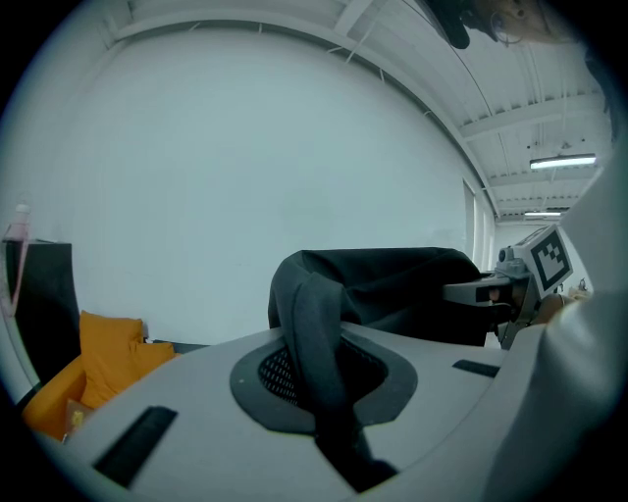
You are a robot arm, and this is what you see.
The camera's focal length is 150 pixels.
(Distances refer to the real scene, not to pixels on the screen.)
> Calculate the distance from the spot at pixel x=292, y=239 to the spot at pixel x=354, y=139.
0.662 m
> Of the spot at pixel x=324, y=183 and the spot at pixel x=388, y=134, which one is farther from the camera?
the spot at pixel x=388, y=134
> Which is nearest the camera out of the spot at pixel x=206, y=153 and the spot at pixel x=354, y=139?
the spot at pixel x=206, y=153
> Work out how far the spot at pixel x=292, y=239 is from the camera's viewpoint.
0.604 m
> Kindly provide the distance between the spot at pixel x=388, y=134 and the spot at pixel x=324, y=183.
0.690 m
